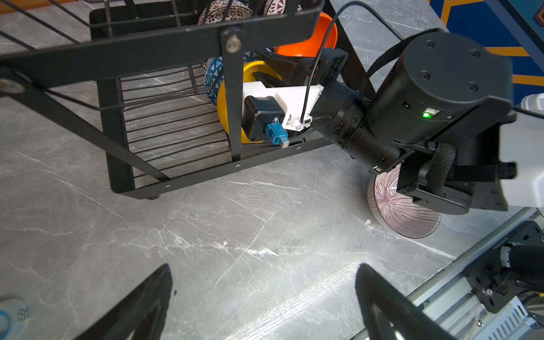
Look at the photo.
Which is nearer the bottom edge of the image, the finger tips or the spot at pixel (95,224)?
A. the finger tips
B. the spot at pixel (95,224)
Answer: A.
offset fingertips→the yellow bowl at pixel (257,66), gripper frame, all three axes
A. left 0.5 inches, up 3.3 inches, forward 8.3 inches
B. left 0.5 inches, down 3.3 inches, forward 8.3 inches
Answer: A.
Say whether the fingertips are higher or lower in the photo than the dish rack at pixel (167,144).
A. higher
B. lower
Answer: B.
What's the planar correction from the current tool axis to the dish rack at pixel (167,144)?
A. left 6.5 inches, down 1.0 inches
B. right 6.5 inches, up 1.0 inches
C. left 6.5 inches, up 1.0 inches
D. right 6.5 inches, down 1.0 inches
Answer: A.
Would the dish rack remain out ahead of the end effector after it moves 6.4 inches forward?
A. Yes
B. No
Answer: A.
